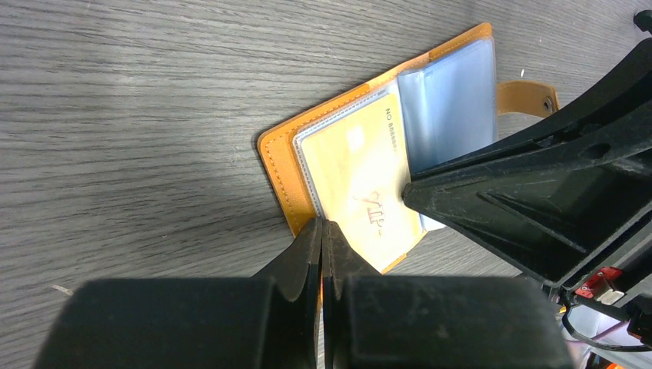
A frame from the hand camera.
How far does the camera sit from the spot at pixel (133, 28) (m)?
Approx. 0.096 m.
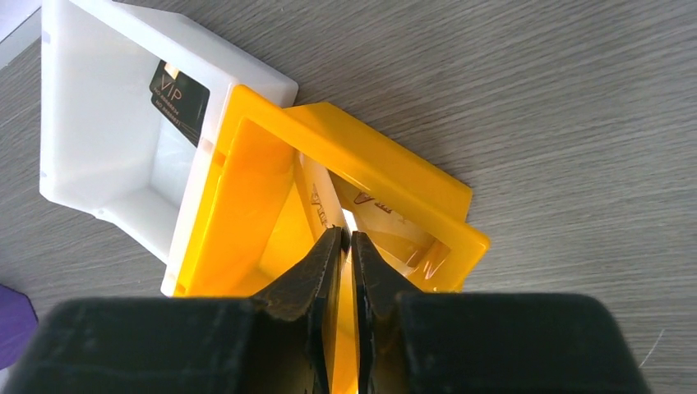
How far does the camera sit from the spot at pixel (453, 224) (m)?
Approx. 0.130 m.
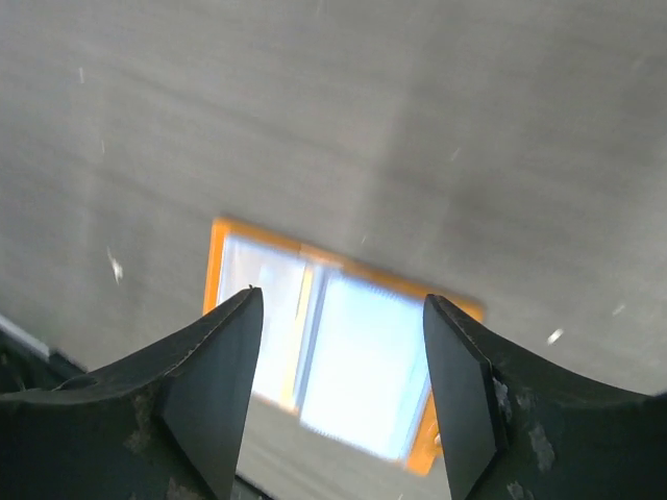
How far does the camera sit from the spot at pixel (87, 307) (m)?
Approx. 0.340 m.
